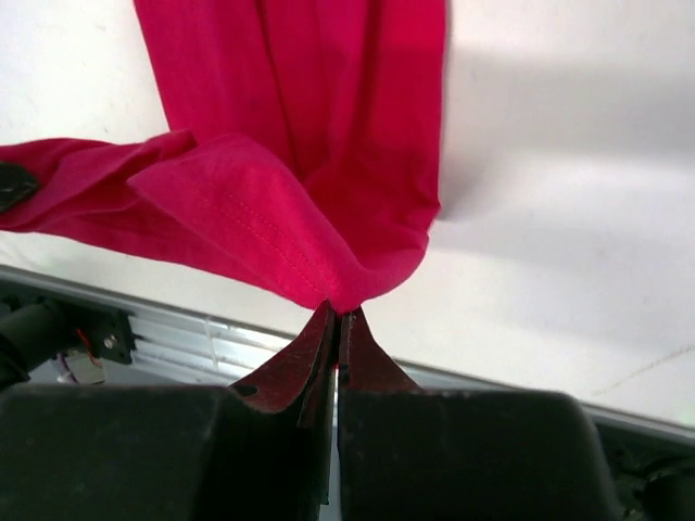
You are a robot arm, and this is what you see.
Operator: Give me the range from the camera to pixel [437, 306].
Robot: Around 31.9 cm.
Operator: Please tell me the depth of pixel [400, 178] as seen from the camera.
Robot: Around 27.5 cm.
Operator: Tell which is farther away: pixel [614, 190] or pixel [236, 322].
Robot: Pixel [236, 322].
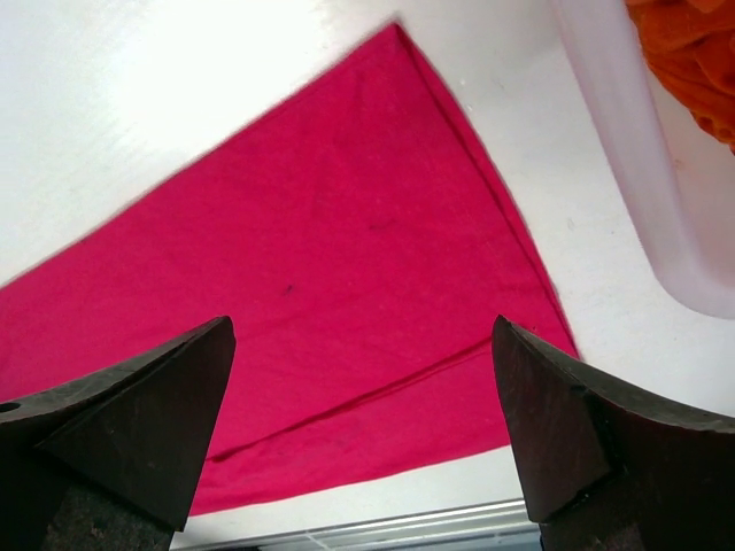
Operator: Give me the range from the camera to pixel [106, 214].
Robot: Around 28.0 cm.
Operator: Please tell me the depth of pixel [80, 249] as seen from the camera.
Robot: Around 30.0 cm.
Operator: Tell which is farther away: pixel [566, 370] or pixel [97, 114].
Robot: Pixel [97, 114].
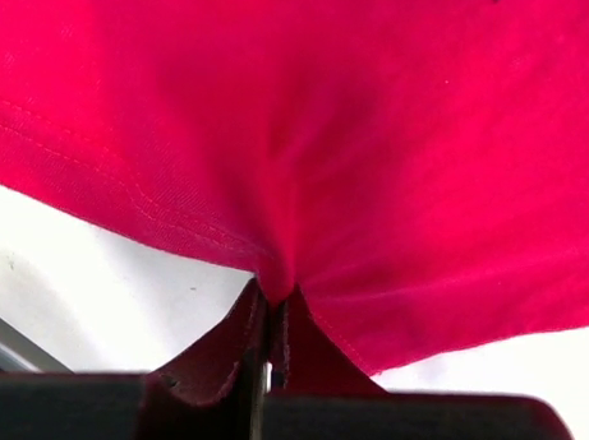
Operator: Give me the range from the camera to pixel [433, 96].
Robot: Around 11.9 cm.
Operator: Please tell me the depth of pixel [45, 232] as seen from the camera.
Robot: Around 14.0 cm.
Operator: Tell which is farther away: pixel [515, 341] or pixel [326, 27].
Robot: Pixel [515, 341].
